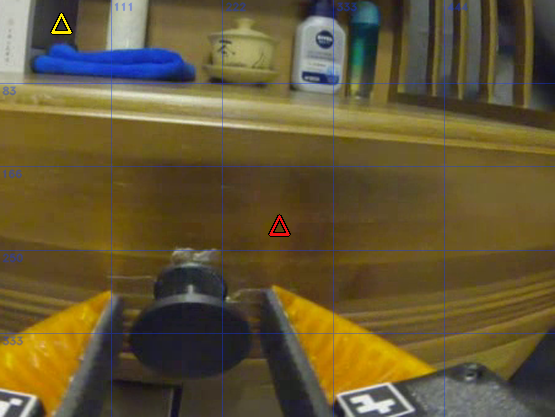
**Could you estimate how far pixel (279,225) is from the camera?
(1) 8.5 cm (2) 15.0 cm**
2

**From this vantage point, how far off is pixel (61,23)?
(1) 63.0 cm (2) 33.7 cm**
2

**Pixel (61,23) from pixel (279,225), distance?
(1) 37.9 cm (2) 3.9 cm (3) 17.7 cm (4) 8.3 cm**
1

